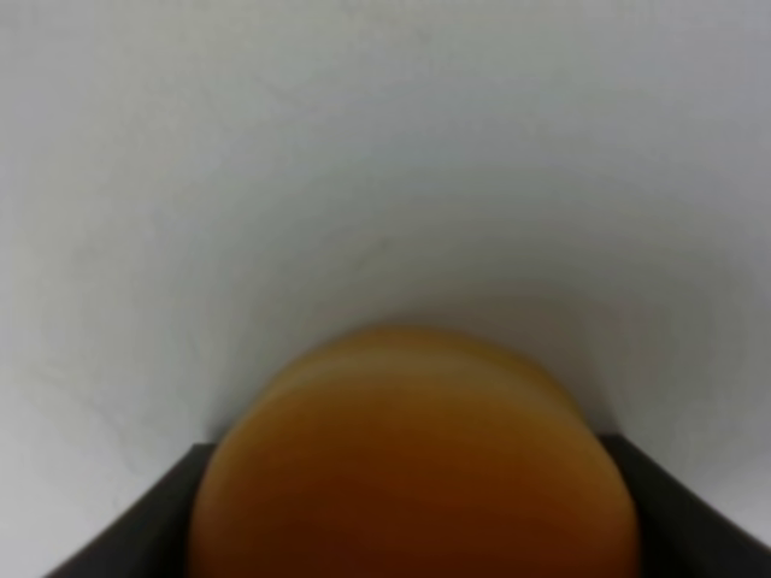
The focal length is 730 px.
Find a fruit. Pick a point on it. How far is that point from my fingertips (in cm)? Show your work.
Where the fingertips would meet: at (403, 473), depth ≈ 12.0 cm
Fruit: at (410, 483), depth ≈ 8.8 cm
Ahead = object depth - fingertip depth = 8.8 - 12.0 = -3.2 cm
Right of the fingertips ≈ 0.0 cm
Down from the fingertips ≈ -0.7 cm
Distance = √(ahead² + right² + down²) = √((-3.2)² + 0.0² + (-0.7)²) = 3.3 cm
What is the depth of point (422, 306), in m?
0.12
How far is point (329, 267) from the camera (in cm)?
11.3
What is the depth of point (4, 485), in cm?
12.9
